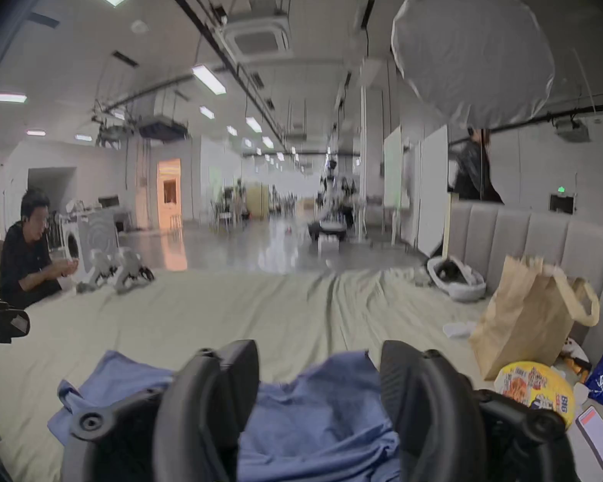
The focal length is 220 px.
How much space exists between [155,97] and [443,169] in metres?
7.763

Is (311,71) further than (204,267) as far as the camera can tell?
Yes

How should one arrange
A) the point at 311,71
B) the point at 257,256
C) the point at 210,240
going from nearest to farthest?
the point at 257,256 < the point at 210,240 < the point at 311,71

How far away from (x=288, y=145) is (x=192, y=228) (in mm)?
4162

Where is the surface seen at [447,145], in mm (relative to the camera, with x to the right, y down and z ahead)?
(1669, -1151, 2032)

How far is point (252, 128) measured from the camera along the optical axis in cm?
692.3

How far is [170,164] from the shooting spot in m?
6.293

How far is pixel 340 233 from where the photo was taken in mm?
3870

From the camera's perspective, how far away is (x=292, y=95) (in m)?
6.209

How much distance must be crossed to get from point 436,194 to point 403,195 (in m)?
1.018

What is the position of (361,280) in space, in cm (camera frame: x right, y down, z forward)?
(24.5, 16.3, 86.8)

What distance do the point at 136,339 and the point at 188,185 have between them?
23.224 feet

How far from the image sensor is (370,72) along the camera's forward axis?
133.39 inches

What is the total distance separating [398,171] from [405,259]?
1.611m

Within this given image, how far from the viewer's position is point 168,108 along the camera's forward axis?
526.2cm

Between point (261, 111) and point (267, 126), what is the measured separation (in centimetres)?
90.7

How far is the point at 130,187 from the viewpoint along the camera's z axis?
18.071ft

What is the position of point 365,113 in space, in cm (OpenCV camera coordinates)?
(169.6, -352.3, 522.2)

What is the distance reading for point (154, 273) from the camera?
0.956 metres

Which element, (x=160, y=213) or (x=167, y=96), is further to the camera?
(x=160, y=213)

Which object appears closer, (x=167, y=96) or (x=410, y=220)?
(x=410, y=220)

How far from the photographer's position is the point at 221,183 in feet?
23.161

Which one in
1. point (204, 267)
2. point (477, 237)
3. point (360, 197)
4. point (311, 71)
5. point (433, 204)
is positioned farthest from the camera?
point (311, 71)
